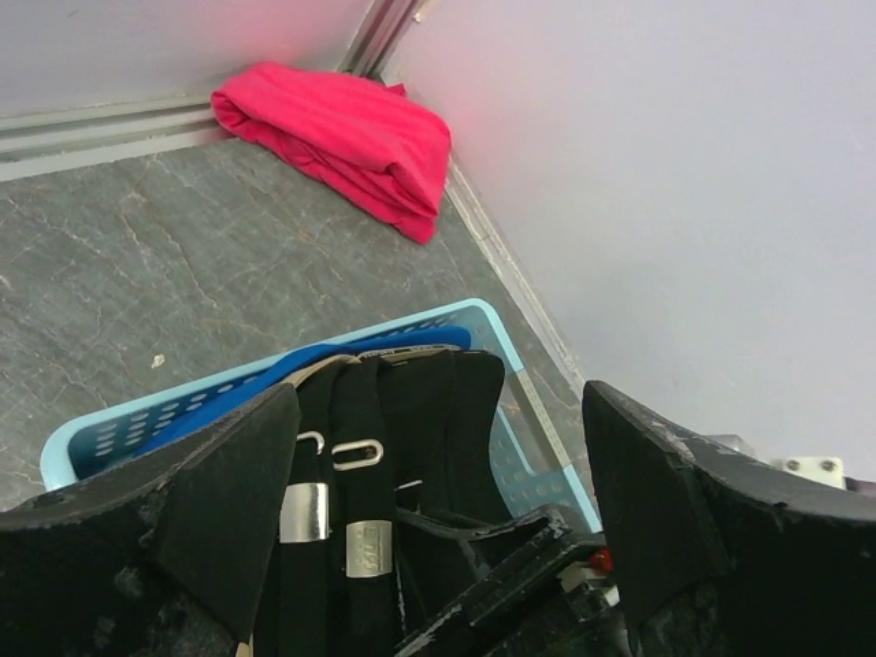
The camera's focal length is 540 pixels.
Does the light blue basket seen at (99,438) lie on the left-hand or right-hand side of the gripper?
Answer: Left.
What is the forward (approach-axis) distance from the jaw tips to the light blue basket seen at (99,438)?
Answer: 4.6 centimetres.
